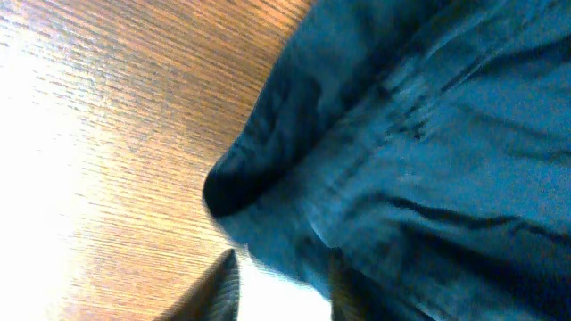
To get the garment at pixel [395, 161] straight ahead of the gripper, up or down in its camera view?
Aiming the end effector at the garment requires, in the camera image, a move up.
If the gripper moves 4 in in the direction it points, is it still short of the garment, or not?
No
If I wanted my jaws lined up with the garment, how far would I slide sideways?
Compared with the fingertips, the garment sits off to the side by 2.0 in right.
